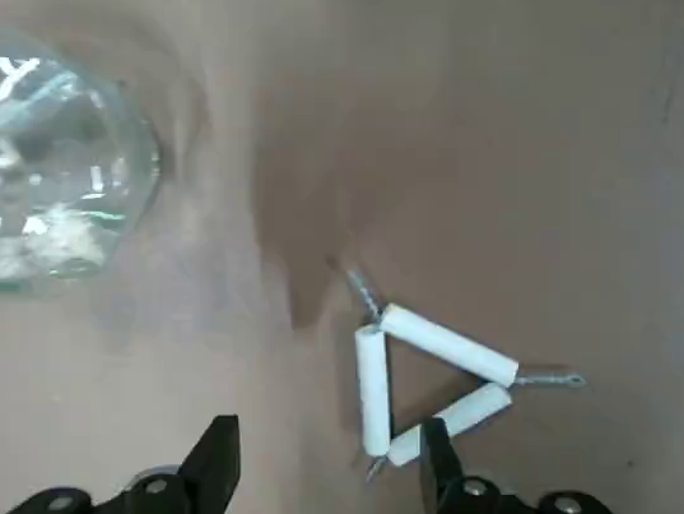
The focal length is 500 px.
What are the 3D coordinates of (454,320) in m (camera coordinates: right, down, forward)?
(0.044, 0.025, 0.190)

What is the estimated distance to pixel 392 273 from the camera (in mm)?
186

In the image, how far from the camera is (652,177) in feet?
0.541

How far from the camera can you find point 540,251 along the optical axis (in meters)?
0.177

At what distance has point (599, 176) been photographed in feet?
0.547

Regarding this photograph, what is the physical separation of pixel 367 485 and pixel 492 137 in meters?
0.159

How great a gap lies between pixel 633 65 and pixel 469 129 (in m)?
0.054

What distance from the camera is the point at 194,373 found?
0.688 ft

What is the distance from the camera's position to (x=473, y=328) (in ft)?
0.623

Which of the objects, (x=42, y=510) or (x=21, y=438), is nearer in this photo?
(x=42, y=510)

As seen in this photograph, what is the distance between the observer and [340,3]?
159mm

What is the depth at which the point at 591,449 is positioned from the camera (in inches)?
7.96

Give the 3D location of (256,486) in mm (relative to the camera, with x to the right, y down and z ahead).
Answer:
(-40, 107, 227)

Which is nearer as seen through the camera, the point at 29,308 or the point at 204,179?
the point at 204,179

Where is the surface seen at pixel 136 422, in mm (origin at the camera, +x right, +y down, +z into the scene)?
(-93, 75, 222)

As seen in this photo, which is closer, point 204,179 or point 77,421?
point 204,179

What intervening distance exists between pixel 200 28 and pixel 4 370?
0.171 m

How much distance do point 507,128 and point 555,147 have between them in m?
0.018

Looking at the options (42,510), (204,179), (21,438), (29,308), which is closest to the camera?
(42,510)

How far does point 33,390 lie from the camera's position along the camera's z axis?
222mm

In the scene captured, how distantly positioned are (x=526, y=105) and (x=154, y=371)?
0.589ft

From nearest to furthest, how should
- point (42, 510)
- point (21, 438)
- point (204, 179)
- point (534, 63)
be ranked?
point (42, 510)
point (534, 63)
point (204, 179)
point (21, 438)

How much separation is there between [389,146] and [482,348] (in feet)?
0.279
